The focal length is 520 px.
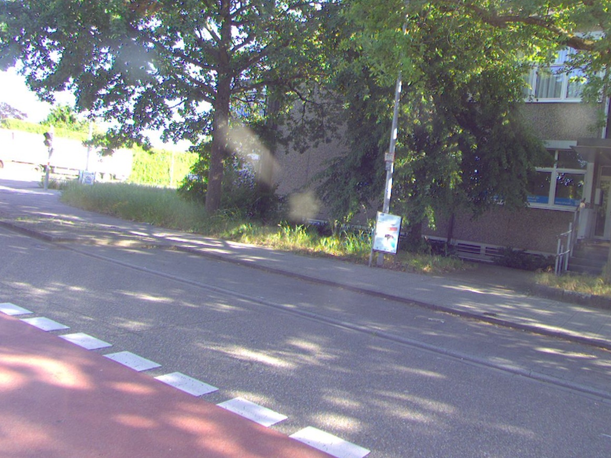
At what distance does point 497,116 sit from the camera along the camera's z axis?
1403cm

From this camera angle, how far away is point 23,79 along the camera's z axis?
1520 centimetres

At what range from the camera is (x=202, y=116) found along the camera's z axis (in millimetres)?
21519

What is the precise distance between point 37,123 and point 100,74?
60618 mm

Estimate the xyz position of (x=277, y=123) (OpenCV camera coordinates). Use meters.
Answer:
(-1.13, -4.26, 22.07)

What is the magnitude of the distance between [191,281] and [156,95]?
10408mm

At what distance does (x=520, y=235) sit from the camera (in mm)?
18601

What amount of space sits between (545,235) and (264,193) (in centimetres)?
1036

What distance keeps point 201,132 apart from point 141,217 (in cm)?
643

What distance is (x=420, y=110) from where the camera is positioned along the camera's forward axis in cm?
1402

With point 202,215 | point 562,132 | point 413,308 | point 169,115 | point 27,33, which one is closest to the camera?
point 413,308

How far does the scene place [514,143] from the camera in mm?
14018

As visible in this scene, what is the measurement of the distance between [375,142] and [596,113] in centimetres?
777

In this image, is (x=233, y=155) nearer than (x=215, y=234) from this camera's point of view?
No

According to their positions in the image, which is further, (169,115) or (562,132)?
(169,115)

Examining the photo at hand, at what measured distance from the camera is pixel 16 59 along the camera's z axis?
14515 mm

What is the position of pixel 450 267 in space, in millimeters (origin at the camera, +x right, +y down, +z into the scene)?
(3814, 963, 13373)

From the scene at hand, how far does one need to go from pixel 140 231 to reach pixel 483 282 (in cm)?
892

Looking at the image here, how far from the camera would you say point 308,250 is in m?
13.4

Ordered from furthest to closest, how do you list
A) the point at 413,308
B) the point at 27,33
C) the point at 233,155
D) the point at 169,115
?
the point at 233,155 → the point at 169,115 → the point at 27,33 → the point at 413,308

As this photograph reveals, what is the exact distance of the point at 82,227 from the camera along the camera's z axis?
13830 millimetres

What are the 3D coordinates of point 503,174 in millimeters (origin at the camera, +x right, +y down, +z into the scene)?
(5694, -1503, 14365)

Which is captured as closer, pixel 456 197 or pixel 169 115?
pixel 456 197
